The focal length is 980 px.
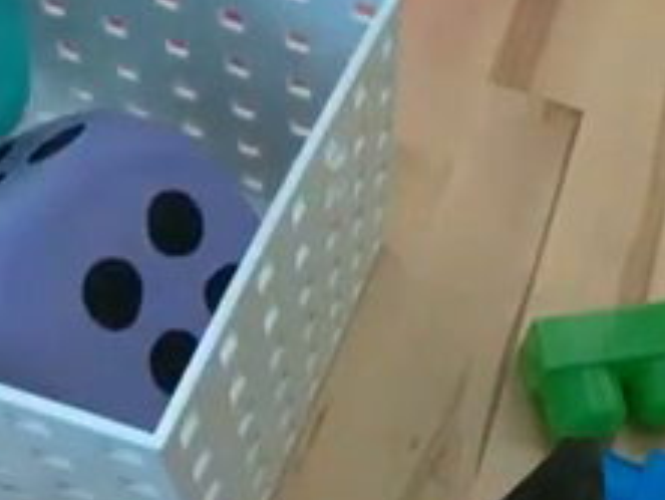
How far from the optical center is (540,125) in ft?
1.33

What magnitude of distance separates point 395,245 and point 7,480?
16.3 cm

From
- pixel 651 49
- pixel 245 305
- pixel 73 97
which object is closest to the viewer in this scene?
pixel 245 305

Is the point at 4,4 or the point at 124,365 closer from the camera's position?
the point at 124,365

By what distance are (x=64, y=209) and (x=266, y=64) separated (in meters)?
0.09

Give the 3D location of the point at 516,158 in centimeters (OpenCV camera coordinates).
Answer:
(7.5, -3.8, 39.7)

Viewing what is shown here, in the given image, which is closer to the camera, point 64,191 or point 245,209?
point 64,191

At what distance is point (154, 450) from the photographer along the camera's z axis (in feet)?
0.67

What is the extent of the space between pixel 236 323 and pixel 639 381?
0.16 meters

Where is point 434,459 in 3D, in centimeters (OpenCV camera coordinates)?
(3.5, 7.1, 32.9)

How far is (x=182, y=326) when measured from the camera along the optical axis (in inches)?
10.41

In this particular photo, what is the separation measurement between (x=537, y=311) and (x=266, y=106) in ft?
0.39

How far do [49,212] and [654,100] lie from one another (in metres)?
0.27

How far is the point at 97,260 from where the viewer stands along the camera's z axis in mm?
253

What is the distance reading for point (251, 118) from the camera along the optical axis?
1.121 feet

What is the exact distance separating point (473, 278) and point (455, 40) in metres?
0.12

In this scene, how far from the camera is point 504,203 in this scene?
38.5cm

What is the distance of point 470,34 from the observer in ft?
1.42

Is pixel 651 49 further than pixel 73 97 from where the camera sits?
Yes

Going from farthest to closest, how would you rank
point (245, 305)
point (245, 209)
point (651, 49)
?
1. point (651, 49)
2. point (245, 209)
3. point (245, 305)

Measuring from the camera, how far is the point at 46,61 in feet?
1.18

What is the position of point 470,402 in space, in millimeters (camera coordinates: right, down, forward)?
(49, 53, 339)

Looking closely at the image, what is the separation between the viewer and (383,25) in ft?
0.87
